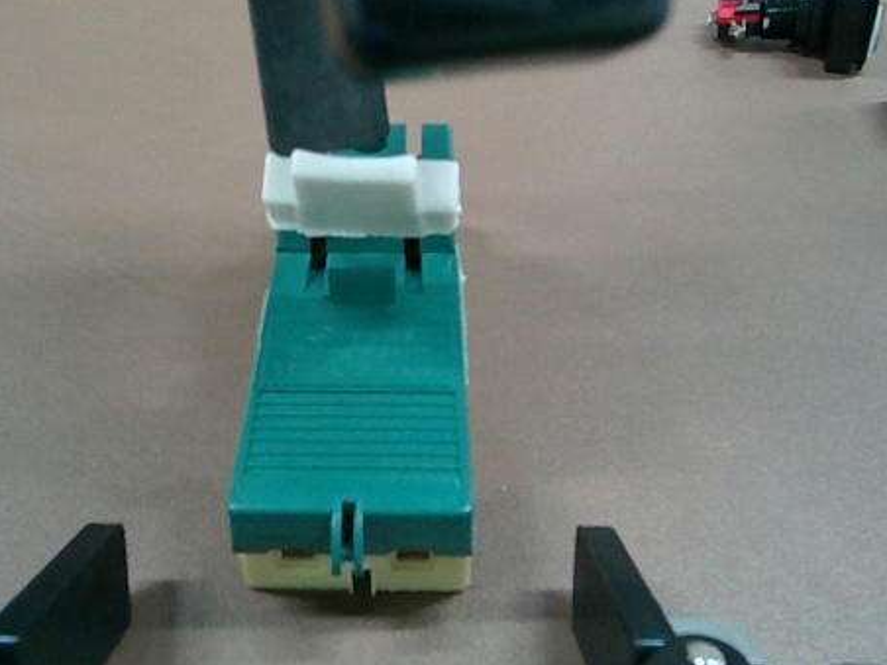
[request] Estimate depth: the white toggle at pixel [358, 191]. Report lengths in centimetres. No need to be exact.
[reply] It's 16 cm away.
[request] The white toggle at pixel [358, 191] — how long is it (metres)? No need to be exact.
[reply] 0.04 m end to end.
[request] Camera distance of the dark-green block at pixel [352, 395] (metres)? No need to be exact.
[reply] It's about 0.15 m away.
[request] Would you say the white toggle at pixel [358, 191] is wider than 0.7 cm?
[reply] yes
